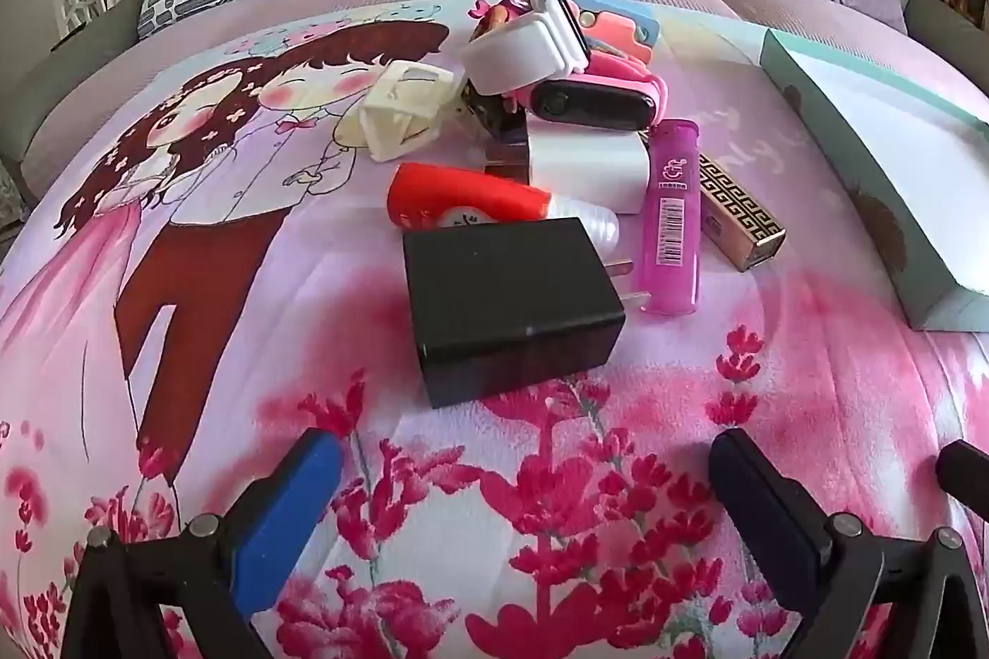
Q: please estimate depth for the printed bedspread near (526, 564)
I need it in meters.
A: Approx. 0.087 meters
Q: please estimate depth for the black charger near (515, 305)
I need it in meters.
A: Approx. 0.102 meters
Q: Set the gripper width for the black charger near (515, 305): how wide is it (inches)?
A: Approx. 2.0 inches
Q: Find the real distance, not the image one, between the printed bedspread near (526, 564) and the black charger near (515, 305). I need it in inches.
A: Approx. 2.4 inches
